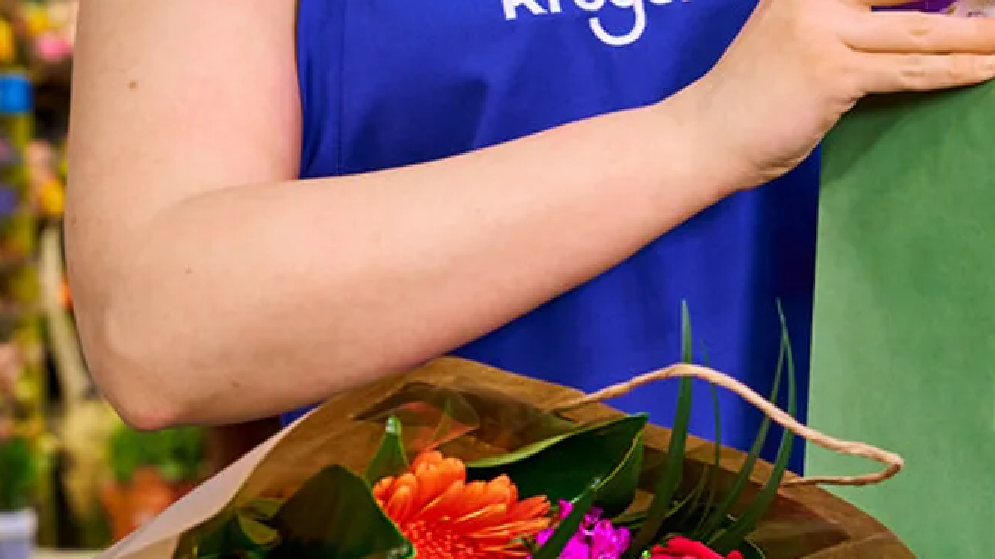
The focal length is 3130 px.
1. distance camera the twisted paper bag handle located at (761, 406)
118.2 centimeters.
